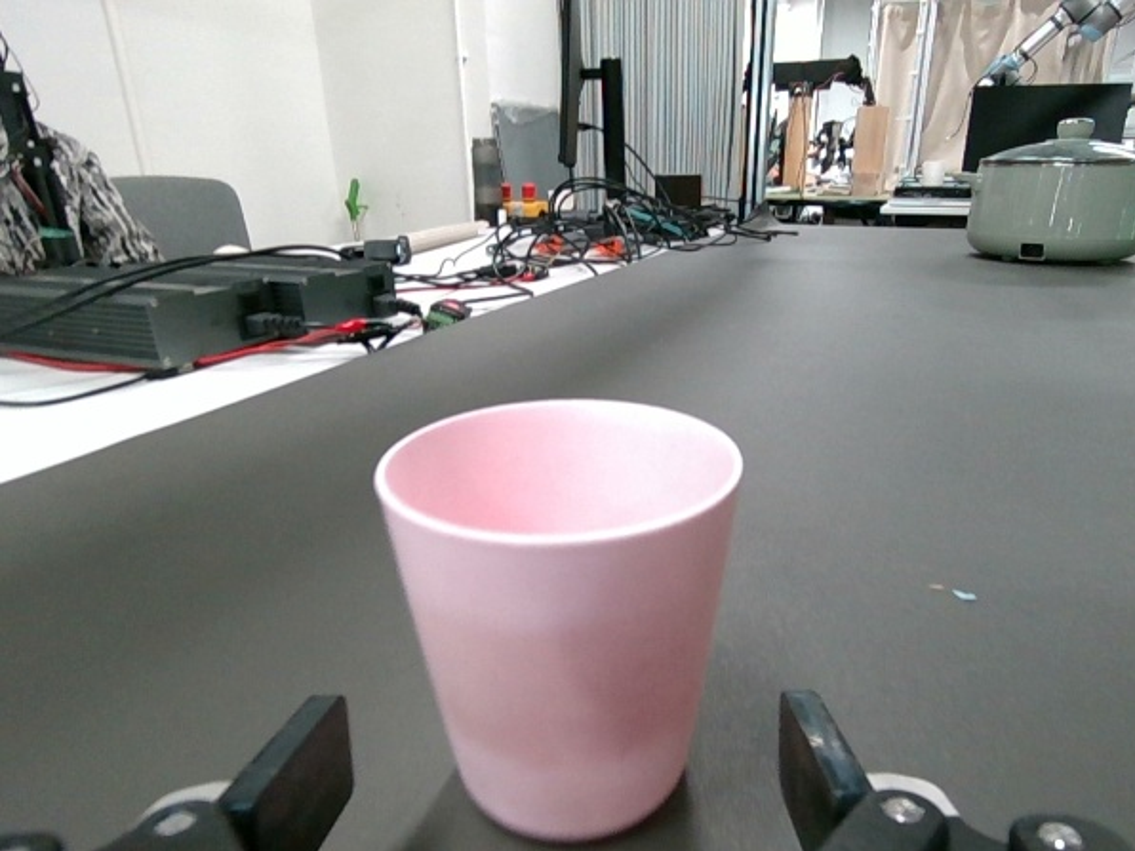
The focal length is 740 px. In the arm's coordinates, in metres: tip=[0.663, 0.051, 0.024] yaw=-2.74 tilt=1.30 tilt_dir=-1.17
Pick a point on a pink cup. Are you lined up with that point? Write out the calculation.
Pink cup: pixel (560, 613)
Going straight down, the gripper lands at: (573, 813)
Error right in the picture ≈ 0.002 m
Error up in the picture ≈ -0.020 m, ignoring height (the point only appears above the landing spot because of the viewpoint)
Picture right, in the arm's axes = (cos(yaw), sin(yaw)) = (cos(-2.74), sin(-2.74)) = (-0.920, -0.391)
Picture up, in the arm's axes = (-sin(yaw), cos(yaw)) = (0.391, -0.920)
Move = error right × picture right + error up × picture up = 0.002 × (-0.920, -0.391) + (-0.020) × (0.391, -0.920) = (-0.010, 0.018) m
New position = tip + move = (0.663, 0.051) + (-0.010, 0.018) = (0.653, 0.069) m
Length of the move = √((-0.010)² + 0.018²) = 0.021 m
Lined up (within 0.02 m)? 0.021 ≥ 0.02, so no
